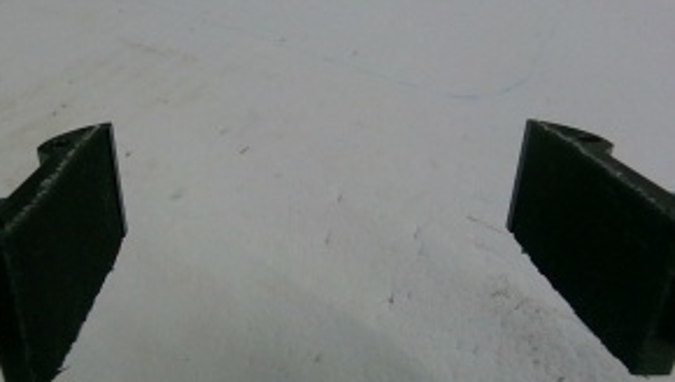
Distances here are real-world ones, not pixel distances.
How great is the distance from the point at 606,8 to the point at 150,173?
0.865ft

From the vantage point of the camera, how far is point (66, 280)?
0.077 m

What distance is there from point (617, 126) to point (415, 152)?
0.278 ft

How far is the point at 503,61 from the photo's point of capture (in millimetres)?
248

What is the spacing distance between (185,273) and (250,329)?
1.10 inches

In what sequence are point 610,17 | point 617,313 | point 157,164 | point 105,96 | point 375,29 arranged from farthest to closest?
1. point 610,17
2. point 375,29
3. point 105,96
4. point 157,164
5. point 617,313

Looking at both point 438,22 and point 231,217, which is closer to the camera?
point 231,217

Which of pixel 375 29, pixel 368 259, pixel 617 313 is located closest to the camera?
pixel 617 313

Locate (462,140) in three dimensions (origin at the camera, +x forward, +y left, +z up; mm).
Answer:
(203, -47, 19)

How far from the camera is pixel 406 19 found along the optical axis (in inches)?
10.82

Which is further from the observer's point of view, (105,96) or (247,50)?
(247,50)

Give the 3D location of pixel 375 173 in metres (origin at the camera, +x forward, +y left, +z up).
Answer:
(0.186, -0.013, 0.006)

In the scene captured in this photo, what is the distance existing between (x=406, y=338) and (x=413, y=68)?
0.140 m

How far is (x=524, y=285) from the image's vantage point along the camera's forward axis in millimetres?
156

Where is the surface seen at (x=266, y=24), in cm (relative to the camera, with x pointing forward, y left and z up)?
(26.7, 3.8, 8.9)

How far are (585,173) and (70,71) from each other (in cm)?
22.1

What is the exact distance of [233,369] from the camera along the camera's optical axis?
5.10 inches

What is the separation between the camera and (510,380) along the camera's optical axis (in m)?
0.134

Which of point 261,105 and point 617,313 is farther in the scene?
point 261,105

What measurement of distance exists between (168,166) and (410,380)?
0.364 ft

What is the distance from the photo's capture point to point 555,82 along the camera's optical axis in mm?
236

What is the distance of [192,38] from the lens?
0.829 feet

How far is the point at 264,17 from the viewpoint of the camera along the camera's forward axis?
0.895ft
